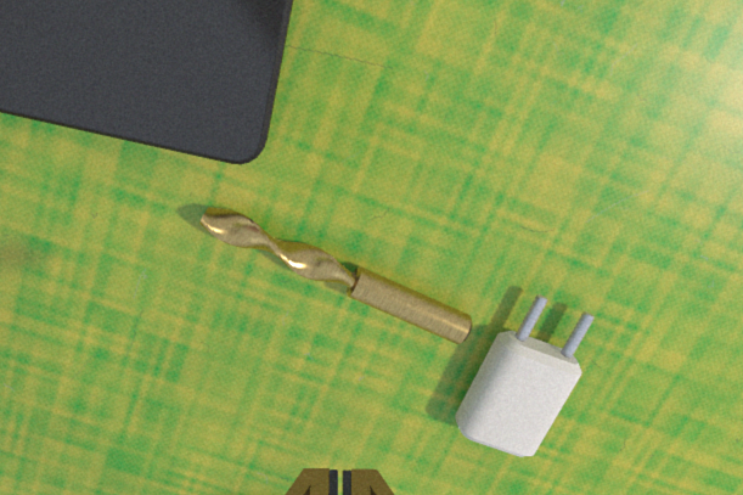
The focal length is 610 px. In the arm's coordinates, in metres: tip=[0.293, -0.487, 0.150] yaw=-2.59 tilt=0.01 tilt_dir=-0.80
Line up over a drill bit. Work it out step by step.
Drill bit: pixel (333, 271)
Spot straight below the gripper: (341, 272)
Gap right in the image: about -0.004 m
Gap up in the image: about 0.000 m
Image right, in the arm's axes = (cos(yaw), sin(yaw)) = (cos(-2.59), sin(-2.59)) = (-0.852, -0.524)
Image up, in the arm's axes = (-sin(yaw), cos(yaw)) = (0.524, -0.852)
Move = gap right * image right + gap up * image up = -0.004 * (-0.852, -0.524) + 0.000 * (0.524, -0.852) = (0.003, 0.002) m
Target = tip + move = (0.293, -0.487) + (0.003, 0.002) = (0.296, -0.485) m
Distance to move = sqrt(0.003^2 + 0.002^2) = 0.004 m
Lined up to begin with (within 0.02 m)? 0.004 < 0.02, so yes
